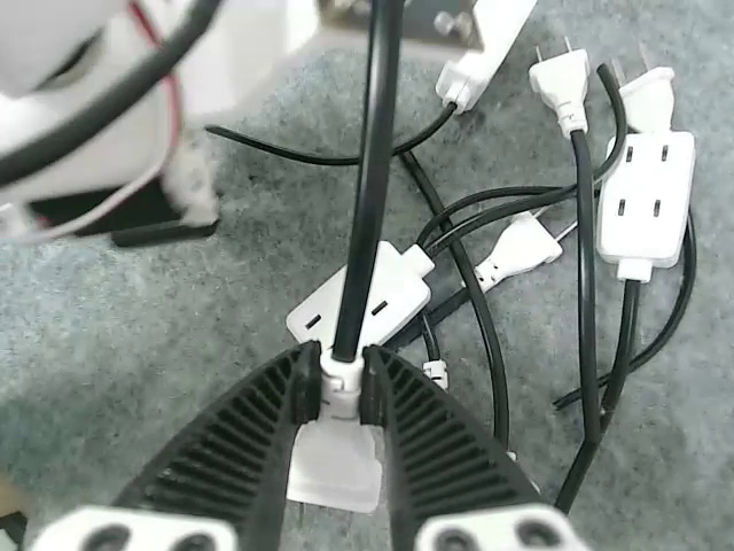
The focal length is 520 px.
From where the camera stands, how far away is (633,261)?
201 mm

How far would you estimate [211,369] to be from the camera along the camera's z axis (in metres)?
0.21

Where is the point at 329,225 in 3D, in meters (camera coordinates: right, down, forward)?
(-0.013, -0.019, 0.219)

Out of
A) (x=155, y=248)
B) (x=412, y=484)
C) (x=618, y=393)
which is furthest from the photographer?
(x=155, y=248)

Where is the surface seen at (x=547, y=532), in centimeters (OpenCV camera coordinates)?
(2.7, 3.8, 7.5)

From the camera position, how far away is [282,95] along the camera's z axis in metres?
0.23

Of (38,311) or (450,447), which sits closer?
(450,447)

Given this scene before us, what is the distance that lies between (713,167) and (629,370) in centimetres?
9.5

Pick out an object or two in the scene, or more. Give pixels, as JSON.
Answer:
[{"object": "white two-prong plug", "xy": [334, 459]}, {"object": "white outlet block", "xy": [377, 282]}]

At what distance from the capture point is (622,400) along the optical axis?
0.20 m

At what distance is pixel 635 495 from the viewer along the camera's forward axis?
19.4cm

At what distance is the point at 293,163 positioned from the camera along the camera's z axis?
0.23 metres

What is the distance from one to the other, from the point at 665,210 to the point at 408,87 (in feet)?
0.38

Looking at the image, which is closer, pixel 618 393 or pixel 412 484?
pixel 412 484

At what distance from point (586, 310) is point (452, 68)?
10.9cm

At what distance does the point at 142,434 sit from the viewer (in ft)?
0.67

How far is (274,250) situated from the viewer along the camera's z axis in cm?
21.8

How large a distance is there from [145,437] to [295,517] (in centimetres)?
6.6
